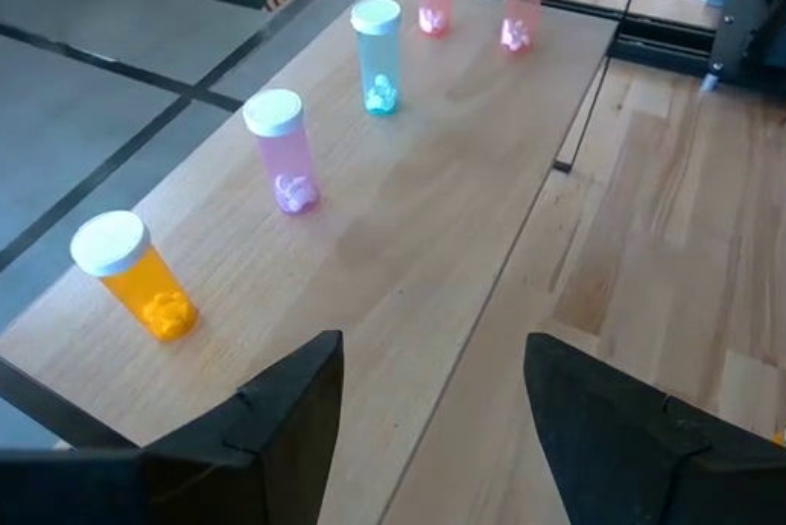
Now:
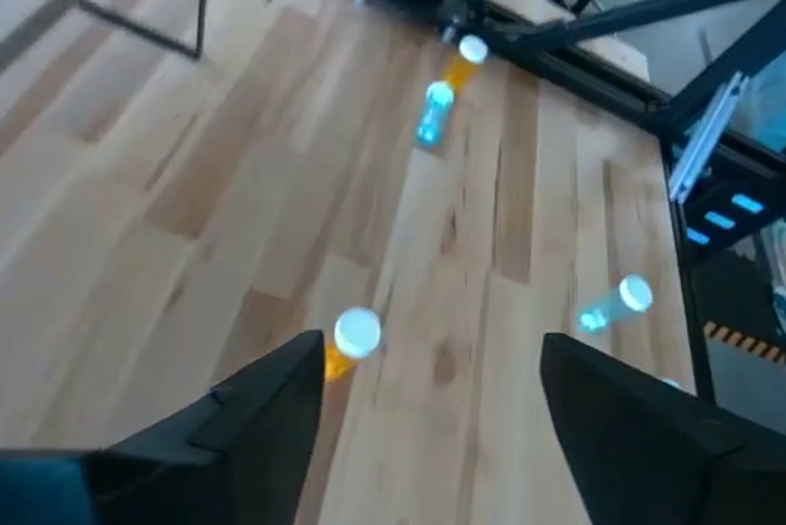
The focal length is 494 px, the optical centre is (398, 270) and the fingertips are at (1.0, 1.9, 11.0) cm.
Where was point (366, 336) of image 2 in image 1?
out of view
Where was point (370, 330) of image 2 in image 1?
out of view
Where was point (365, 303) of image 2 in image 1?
[782, 406]
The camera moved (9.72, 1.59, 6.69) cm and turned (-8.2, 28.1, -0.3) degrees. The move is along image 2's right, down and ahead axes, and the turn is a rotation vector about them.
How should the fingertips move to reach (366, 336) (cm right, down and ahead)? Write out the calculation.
In image 1: out of view, so can't triangulate
Depth ≈ 28.8 cm
Right of the camera = (x - centre x) × depth / focal length = (366 - 398) × 28.8 / 494 = -1.9 cm
Down from the camera = (y - centre y) × depth / focal length = (336 - 270) × 28.8 / 494 = 3.8 cm
Offset = (right, down, depth) - fingertips = (-1.9, 3.8, 28.8) - (1.0, 1.9, 11.0) = (-2.9, 1.9, 17.8) cm
Would closing now pinch that exact spot? no
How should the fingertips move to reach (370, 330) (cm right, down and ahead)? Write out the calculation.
In image 1: out of view, so can't triangulate
Depth ≈ 29.0 cm
Right of the camera = (x - centre x) × depth / focal length = (370 - 398) × 29.0 / 494 = -1.6 cm
Down from the camera = (y - centre y) × depth / focal length = (330 - 270) × 29.0 / 494 = 3.5 cm
Offset = (right, down, depth) - fingertips = (-1.6, 3.5, 29.0) - (1.0, 1.9, 11.0) = (-2.6, 1.6, 18.0) cm
Would closing now pinch that exact spot? no
